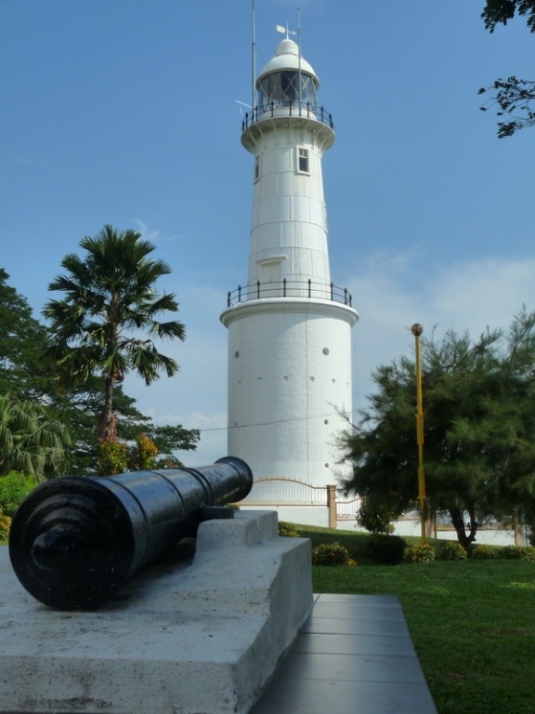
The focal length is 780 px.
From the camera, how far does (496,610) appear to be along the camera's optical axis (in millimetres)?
8375

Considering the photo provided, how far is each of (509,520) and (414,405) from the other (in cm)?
353

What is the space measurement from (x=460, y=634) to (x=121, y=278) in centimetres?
1363

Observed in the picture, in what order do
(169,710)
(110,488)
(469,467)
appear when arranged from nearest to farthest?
1. (169,710)
2. (110,488)
3. (469,467)

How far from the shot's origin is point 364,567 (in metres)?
13.4

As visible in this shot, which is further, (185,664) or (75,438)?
(75,438)

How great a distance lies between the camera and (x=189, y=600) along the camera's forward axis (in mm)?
3820

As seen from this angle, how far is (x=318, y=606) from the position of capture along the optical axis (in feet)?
20.5

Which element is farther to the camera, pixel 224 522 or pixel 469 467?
pixel 469 467

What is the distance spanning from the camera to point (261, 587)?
3.82 meters

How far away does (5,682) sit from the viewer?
302 cm

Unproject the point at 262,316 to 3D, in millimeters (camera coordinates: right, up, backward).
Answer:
(-181, 1434, -27500)

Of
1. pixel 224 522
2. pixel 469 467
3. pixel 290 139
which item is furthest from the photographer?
pixel 290 139

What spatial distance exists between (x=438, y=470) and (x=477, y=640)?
1100cm

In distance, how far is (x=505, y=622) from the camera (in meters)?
7.60

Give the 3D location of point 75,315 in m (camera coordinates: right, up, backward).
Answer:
(-4.60, 0.99, -18.58)

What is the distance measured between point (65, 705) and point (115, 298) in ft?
53.7

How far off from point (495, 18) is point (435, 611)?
6.19 m

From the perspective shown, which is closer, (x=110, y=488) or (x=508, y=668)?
(x=110, y=488)

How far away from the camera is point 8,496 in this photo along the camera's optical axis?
1622 cm

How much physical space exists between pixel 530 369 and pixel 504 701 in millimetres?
15230

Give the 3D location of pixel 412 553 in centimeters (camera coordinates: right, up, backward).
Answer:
(300, -405, -1597)

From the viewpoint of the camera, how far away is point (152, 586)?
3996 millimetres
